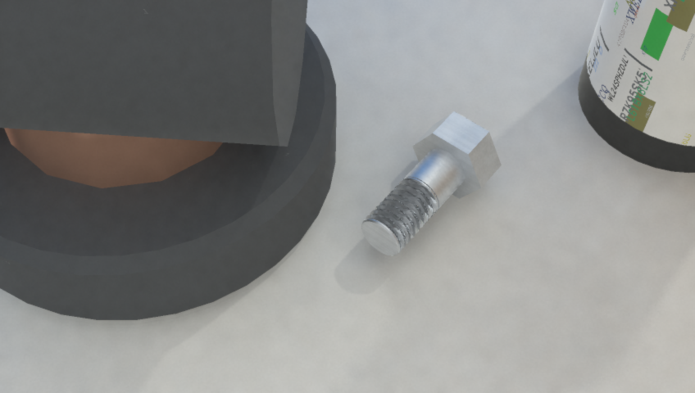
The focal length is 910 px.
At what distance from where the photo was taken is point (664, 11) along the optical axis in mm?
282

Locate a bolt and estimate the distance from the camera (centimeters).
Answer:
(437,175), 30.0 centimeters

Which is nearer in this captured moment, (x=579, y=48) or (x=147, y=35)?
(x=147, y=35)

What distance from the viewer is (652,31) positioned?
290mm

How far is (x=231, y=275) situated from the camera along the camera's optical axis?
0.927 ft

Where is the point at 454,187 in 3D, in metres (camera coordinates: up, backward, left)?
(0.003, -0.305, -0.036)

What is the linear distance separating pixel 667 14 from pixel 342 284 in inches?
5.24

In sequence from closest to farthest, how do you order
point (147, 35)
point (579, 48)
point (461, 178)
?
point (147, 35) → point (461, 178) → point (579, 48)

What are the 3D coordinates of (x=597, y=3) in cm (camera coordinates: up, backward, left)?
(8.1, -38.1, -10.5)

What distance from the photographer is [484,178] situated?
0.31 m

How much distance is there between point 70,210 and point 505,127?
16.0 centimetres

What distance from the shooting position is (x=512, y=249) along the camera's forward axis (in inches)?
12.10

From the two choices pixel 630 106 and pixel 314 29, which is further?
pixel 314 29

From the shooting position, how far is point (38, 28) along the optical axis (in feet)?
0.69

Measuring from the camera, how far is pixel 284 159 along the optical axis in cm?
28.4

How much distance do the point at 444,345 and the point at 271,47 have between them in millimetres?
121

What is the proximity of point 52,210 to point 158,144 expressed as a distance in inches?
1.52

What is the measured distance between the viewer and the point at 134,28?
209mm
